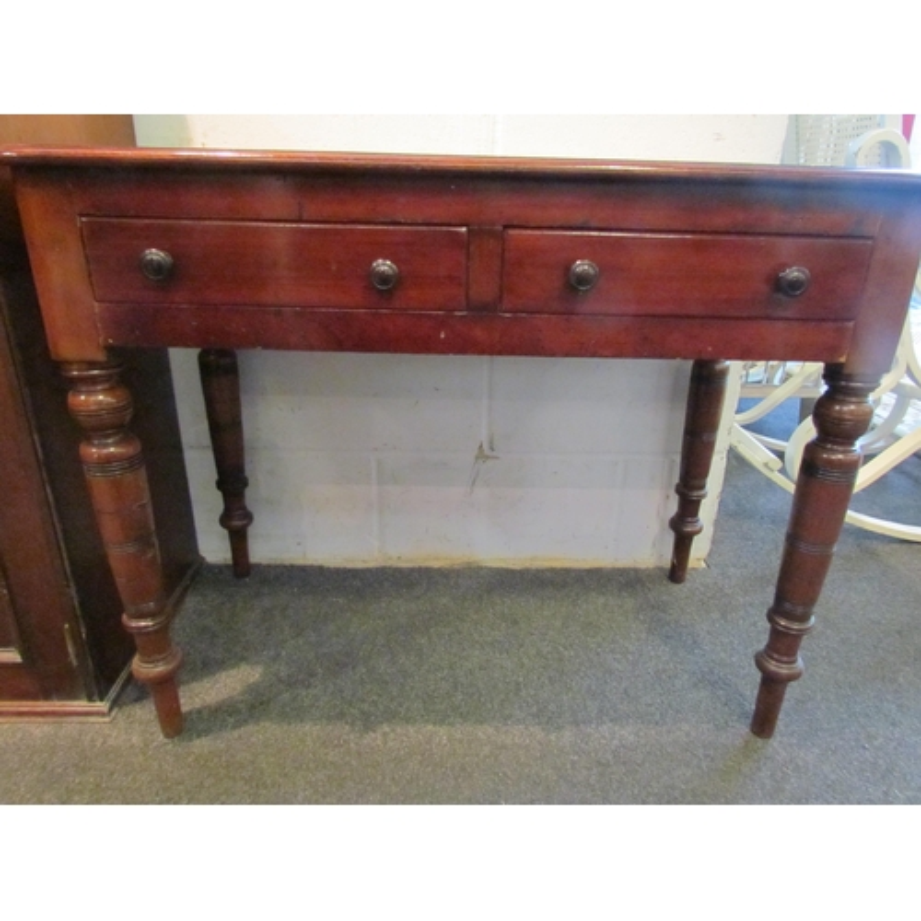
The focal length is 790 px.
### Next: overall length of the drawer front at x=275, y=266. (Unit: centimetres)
It's about 43.7 centimetres long.

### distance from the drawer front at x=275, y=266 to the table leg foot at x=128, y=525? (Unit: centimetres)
Around 39.1 centimetres.

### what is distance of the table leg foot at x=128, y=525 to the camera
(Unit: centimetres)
Around 102.4 centimetres.

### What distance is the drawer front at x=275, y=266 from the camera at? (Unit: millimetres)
Approximately 923 millimetres.

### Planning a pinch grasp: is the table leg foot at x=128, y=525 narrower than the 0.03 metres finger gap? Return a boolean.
False

